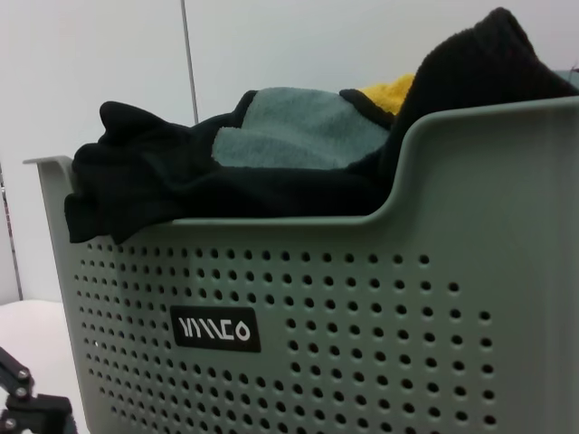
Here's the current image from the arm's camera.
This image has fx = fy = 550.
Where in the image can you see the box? x=362, y=344
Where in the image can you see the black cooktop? I can't see the black cooktop here.
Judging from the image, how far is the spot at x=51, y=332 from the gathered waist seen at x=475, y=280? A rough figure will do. I don't see any gathered waist in this image.
